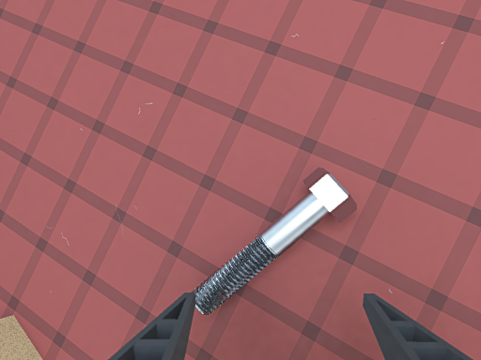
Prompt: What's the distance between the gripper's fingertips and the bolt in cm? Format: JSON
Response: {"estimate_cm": 4.5}

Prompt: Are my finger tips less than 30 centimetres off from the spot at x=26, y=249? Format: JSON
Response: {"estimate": true}

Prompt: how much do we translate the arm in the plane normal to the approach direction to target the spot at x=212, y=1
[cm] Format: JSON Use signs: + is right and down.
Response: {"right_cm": -3.7, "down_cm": -13.3}

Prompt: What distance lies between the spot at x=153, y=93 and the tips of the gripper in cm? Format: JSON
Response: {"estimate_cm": 15.8}

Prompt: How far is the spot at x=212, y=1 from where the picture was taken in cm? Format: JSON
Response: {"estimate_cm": 22.2}

